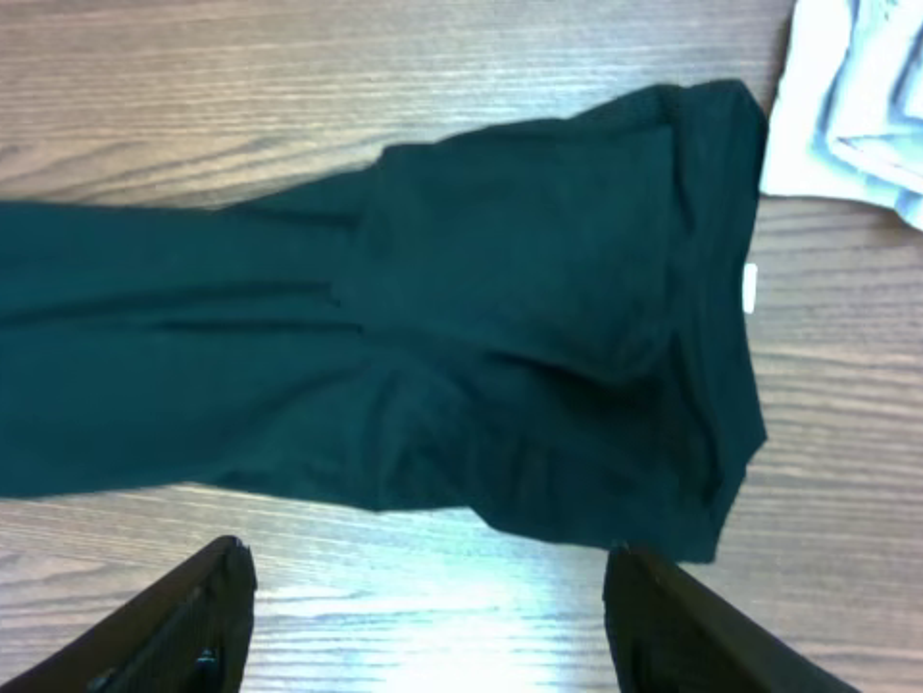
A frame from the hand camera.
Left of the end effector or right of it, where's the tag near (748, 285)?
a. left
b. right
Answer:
b
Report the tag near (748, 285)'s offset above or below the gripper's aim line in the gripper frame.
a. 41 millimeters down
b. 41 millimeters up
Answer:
a
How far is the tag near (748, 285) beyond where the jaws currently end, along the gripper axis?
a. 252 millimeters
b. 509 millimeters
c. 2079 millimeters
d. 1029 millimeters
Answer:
a
